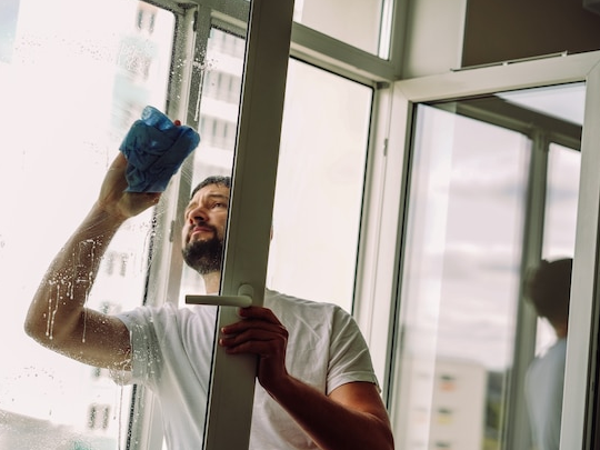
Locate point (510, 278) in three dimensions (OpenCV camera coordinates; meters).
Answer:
(0.61, 0.15, 2.39)

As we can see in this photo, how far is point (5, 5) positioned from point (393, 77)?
1.59 m

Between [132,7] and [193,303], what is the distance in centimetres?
52

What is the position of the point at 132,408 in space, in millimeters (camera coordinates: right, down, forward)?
(-293, 322, 1441)

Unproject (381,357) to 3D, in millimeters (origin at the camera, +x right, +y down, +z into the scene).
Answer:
(258, 418, 2607)

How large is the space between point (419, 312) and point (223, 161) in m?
1.23

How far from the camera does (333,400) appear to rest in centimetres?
168

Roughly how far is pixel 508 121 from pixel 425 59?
1.29 feet

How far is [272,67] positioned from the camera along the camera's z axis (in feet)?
5.18

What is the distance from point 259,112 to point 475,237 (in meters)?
1.13

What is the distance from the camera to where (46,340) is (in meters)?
1.36

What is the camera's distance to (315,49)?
246 cm

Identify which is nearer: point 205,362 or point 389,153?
point 205,362

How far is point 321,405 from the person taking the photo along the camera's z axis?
5.25ft

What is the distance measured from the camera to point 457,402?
2.46m

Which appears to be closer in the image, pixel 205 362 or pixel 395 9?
pixel 205 362

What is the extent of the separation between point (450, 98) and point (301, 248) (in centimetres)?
64

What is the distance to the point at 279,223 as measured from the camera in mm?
2492

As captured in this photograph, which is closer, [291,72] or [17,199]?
[17,199]

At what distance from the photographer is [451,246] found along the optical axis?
99.4 inches

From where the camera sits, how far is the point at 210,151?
152cm
